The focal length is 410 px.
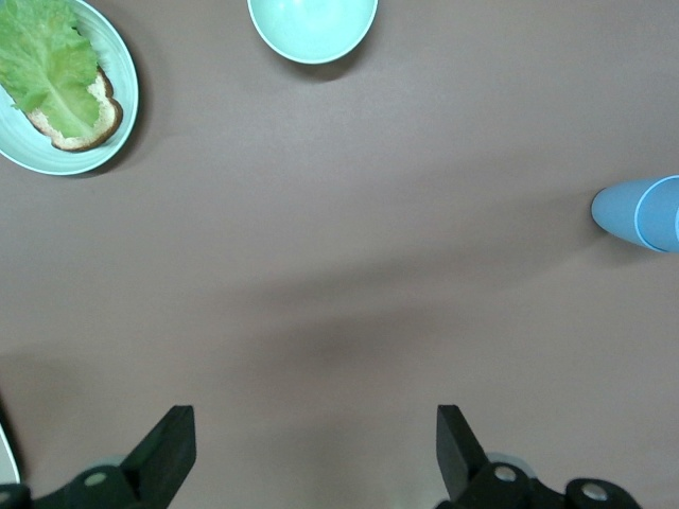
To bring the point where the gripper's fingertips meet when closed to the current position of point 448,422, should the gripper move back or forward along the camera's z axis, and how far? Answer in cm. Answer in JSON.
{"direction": "back", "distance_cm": 3.1}

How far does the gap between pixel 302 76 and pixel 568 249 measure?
39.0 cm

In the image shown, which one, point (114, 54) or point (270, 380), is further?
point (270, 380)

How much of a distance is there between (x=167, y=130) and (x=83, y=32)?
5.27 inches

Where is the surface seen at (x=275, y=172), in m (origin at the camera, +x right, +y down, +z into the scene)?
(-0.082, -0.105, 0.499)

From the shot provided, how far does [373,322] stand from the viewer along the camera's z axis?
21.17 inches

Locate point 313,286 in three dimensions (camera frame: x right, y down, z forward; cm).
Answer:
(-3.8, 3.6, 52.8)

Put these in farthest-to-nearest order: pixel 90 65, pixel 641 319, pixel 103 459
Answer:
pixel 103 459 → pixel 641 319 → pixel 90 65

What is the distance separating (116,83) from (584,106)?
549 mm

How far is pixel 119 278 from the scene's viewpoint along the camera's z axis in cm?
52.6

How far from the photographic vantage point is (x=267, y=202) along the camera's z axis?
19.93 inches

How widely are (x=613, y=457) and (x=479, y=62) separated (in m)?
0.567

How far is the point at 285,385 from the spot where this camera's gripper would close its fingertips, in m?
0.412

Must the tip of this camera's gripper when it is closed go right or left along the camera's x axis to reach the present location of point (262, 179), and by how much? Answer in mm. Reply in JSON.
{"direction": "left", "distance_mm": 87}

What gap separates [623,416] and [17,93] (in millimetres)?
861

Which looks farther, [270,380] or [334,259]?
[270,380]

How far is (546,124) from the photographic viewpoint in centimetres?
48.7

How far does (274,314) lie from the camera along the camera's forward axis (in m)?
0.536

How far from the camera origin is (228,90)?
0.480 meters

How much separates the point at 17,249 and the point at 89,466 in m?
0.319

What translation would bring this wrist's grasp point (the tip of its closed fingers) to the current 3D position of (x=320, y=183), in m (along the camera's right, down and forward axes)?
(-0.016, -0.154, 0.337)

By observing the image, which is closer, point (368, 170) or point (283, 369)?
point (368, 170)

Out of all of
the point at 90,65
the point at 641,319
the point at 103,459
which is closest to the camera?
the point at 90,65

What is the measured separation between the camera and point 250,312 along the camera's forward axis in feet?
1.756

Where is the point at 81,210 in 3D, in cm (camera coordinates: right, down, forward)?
(-32.7, -6.1, 50.9)

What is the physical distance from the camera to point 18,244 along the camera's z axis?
1.698 feet

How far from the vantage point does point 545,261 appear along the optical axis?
520mm
